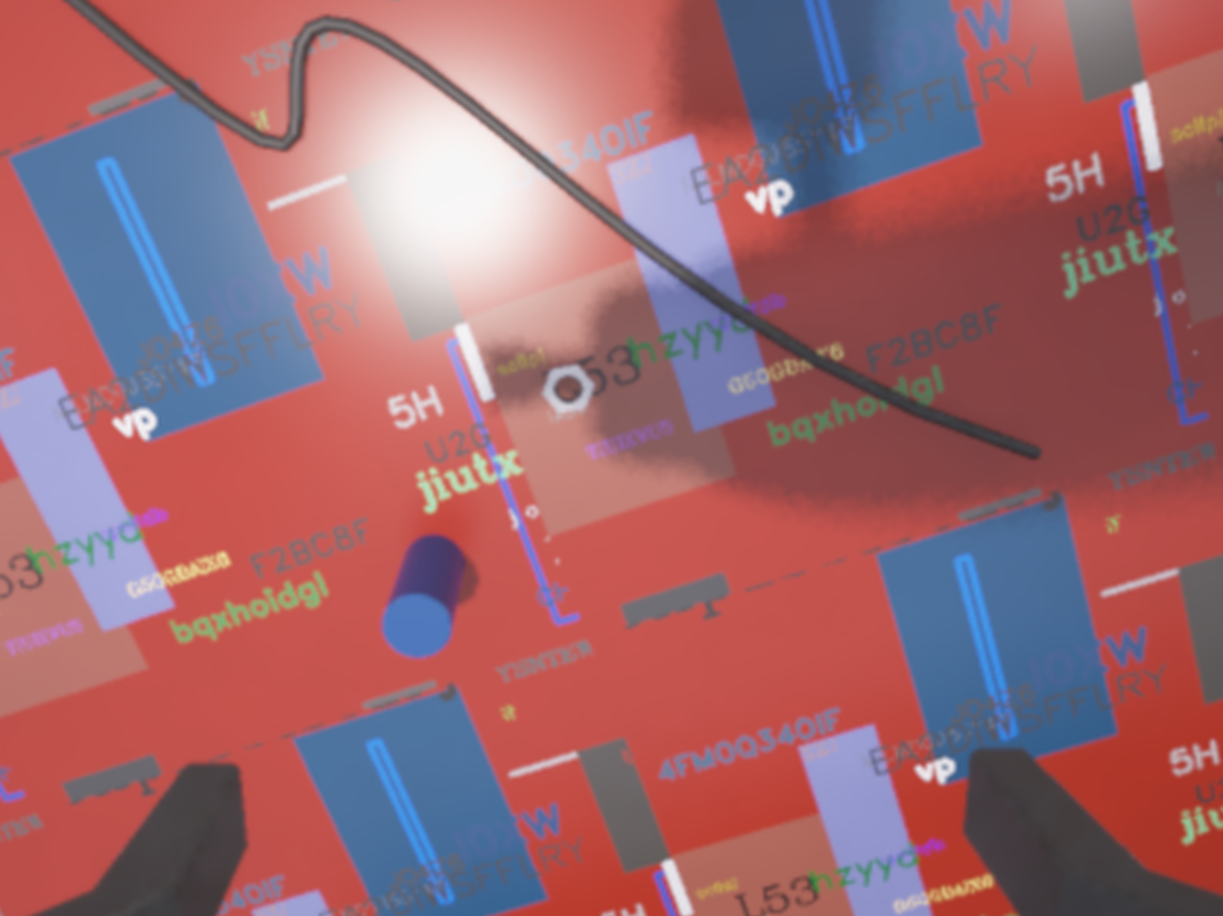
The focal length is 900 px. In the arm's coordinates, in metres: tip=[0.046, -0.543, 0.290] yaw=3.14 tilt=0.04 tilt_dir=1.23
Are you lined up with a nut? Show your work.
Nut: pixel (569, 402)
Going straight down, the gripper lands at: (563, 344)
Offset right in the picture ≈ 0.002 m
Offset up in the picture ≈ -0.024 m
Picture right, in the arm's axes = (cos(yaw), sin(yaw)) = (cos(3.14), sin(3.14)) = (-1.000, 0.002)
Picture up, in the arm's axes = (-sin(yaw), cos(yaw)) = (-0.002, -1.000)
Move = offset right × picture right + offset up × picture up = 0.002 × (-1.000, 0.002) + (-0.024) × (-0.002, -1.000) = (-0.002, 0.024) m
Goal = tip + move = (0.046, -0.543) + (-0.002, 0.024) = (0.044, -0.519) m
Distance to move = √((-0.002)² + 0.024²) = 0.024 m
Lined up (within 0.02 m)? 0.024 ≥ 0.02, so no
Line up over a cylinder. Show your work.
Cylinder: pixel (425, 598)
Going straight down, the gripper lands at: (563, 344)
Offset right in the picture ≈ -0.056 m
Offset up in the picture ≈ -0.088 m
Picture right, in the arm's axes = (cos(yaw), sin(yaw)) = (cos(3.14), sin(3.14)) = (-1.000, 0.002)
Picture up, in the arm's axes = (-sin(yaw), cos(yaw)) = (-0.002, -1.000)
Move = offset right × picture right + offset up × picture up = -0.056 × (-1.000, 0.002) + (-0.088) × (-0.002, -1.000) = (0.056, 0.088) m
Goal = tip + move = (0.046, -0.543) + (0.056, 0.088) = (0.102, -0.455) m
Distance to move = √(0.056² + 0.088²) = 0.104 m
Lined up already (within 0.02 m)? 0.104 ≥ 0.02, so no
